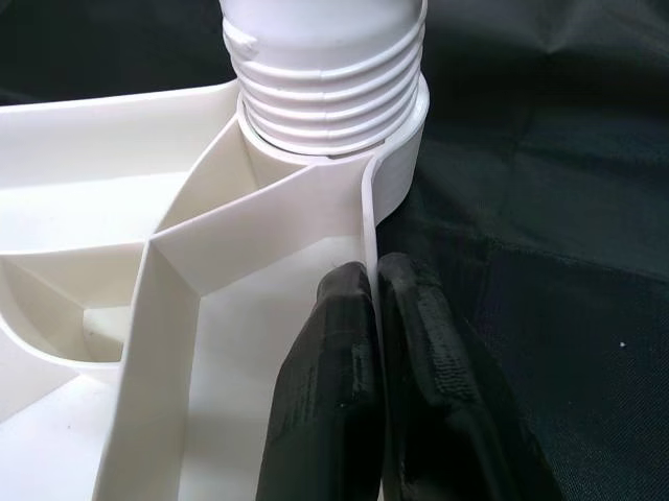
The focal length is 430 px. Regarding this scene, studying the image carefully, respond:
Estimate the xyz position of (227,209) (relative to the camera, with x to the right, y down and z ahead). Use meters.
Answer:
(-0.034, -0.012, 0.132)

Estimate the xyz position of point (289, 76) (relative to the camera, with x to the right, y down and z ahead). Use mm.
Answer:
(-13, -46, 113)

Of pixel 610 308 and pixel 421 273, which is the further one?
pixel 610 308

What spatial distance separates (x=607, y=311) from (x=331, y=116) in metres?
0.117

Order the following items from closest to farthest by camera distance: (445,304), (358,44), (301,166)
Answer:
1. (445,304)
2. (358,44)
3. (301,166)

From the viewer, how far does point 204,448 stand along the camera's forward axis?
12.1 cm

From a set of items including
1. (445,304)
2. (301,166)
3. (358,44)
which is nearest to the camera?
(445,304)

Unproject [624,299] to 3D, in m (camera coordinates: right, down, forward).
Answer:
(0.102, 0.018, 0.151)

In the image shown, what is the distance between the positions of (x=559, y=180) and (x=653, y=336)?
0.238 feet

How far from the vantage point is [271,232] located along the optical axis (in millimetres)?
141

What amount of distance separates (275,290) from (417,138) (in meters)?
0.071

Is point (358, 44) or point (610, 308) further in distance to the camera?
point (610, 308)

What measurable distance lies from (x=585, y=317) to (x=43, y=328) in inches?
7.15

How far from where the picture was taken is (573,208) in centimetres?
17.4

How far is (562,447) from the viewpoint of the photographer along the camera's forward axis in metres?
0.127

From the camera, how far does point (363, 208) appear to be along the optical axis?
10.8 centimetres

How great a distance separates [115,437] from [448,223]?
138 mm

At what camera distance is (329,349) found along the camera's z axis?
0.205 feet

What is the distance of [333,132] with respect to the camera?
0.448ft

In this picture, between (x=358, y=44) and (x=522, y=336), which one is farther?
(x=522, y=336)

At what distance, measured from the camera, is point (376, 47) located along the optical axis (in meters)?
0.107

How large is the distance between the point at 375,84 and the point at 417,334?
3.14 inches

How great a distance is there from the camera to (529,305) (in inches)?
6.14
